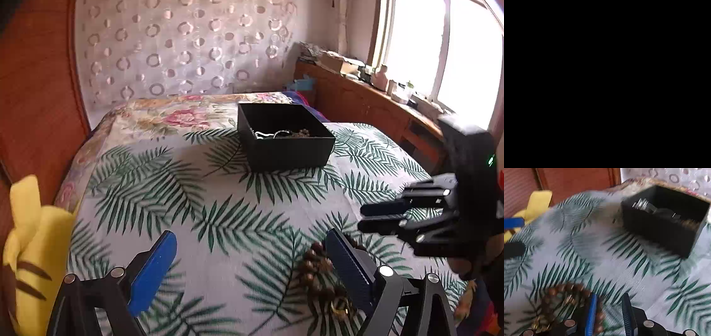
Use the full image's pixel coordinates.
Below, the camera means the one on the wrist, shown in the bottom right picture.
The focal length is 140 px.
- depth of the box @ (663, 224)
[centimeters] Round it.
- 18 centimeters, roughly.
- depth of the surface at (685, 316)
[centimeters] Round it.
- 13 centimeters, roughly.
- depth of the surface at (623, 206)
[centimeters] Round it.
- 21 centimeters, roughly.
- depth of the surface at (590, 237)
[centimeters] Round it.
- 25 centimeters, roughly.
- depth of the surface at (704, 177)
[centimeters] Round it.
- 129 centimeters, roughly.
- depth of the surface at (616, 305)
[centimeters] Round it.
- 15 centimeters, roughly.
